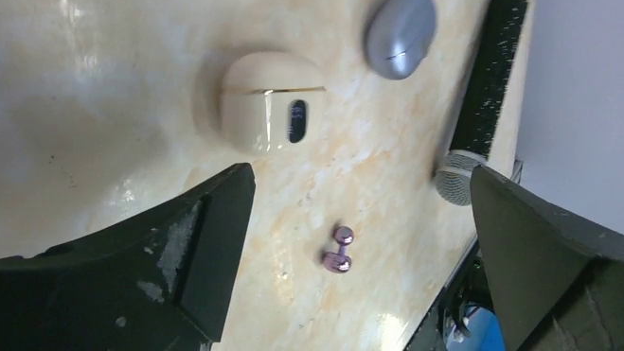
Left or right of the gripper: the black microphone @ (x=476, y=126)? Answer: right
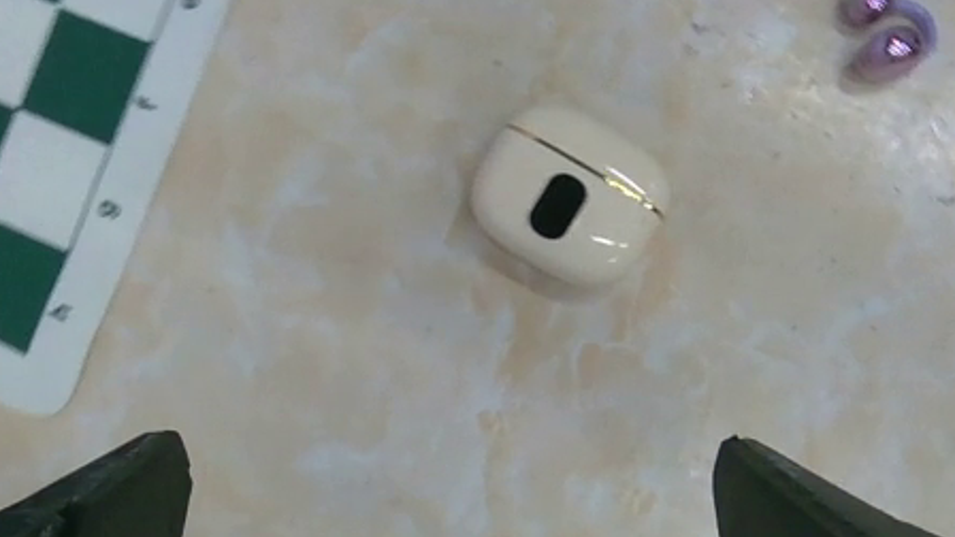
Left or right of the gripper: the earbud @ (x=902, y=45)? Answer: right
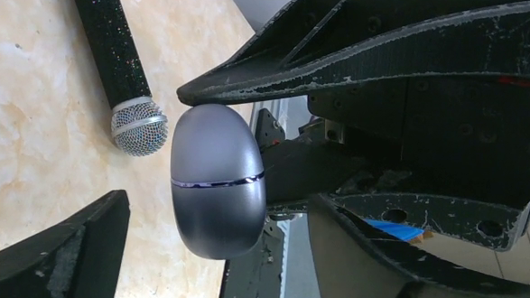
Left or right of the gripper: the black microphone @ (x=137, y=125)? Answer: left
